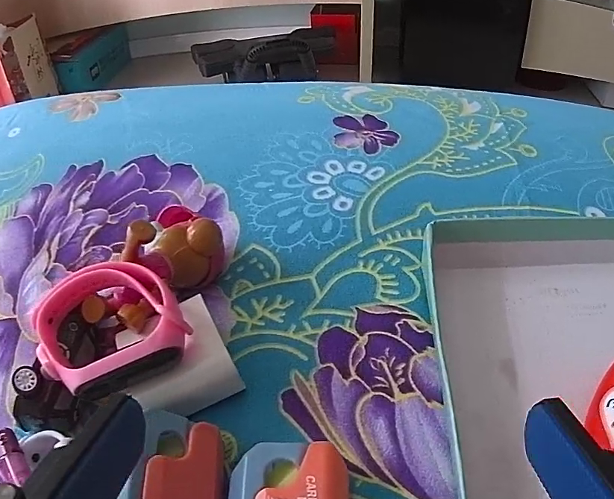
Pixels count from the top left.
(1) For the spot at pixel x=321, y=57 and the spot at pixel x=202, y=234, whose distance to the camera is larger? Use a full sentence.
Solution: Of the two, the spot at pixel x=321, y=57 and the spot at pixel x=202, y=234, the farther is the spot at pixel x=321, y=57.
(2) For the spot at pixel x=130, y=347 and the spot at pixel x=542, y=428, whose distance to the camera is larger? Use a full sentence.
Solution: Of the two, the spot at pixel x=130, y=347 and the spot at pixel x=542, y=428, the farther is the spot at pixel x=130, y=347.
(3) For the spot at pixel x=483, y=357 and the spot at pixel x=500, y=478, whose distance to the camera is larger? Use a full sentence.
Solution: Of the two, the spot at pixel x=483, y=357 and the spot at pixel x=500, y=478, the farther is the spot at pixel x=483, y=357.
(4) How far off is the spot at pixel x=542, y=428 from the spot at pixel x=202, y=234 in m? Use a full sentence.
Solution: The distance separating the spot at pixel x=202, y=234 and the spot at pixel x=542, y=428 is roughly 0.158 m.
